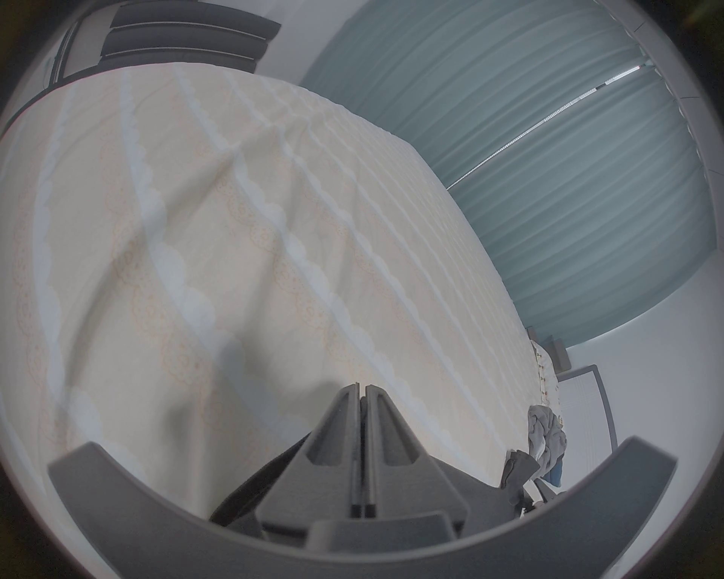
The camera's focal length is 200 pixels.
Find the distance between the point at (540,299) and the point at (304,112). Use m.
approx. 1.801 m
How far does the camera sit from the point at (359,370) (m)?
approx. 0.131 m
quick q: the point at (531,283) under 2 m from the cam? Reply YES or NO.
YES
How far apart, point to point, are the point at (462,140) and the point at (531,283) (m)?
approx. 1.128 m
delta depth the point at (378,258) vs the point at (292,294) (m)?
approx. 0.080 m
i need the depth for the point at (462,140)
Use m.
approx. 0.983 m
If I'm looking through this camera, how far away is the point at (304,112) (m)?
approx. 0.251 m
